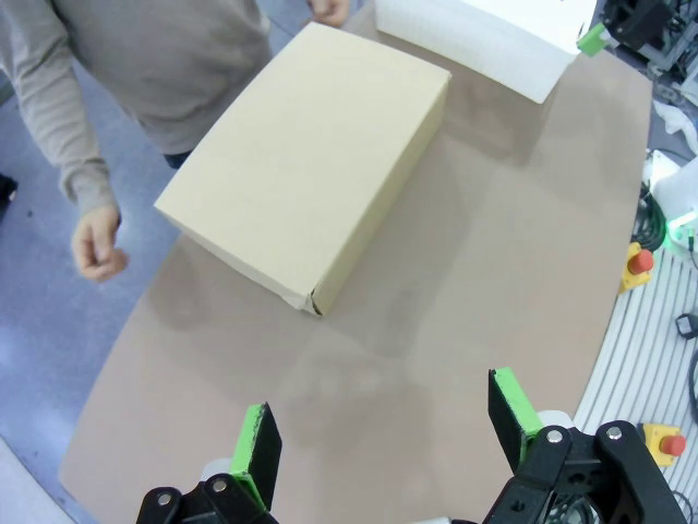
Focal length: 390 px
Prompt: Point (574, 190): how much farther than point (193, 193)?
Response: 5.5 inches

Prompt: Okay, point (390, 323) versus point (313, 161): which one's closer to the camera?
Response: point (313, 161)

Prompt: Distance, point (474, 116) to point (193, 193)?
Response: 17.3 inches

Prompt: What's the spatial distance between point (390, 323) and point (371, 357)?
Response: 1.9 inches

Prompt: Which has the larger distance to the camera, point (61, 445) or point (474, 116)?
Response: point (61, 445)

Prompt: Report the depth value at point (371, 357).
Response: 19.0 inches

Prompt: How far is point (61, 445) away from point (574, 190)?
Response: 75.8 inches

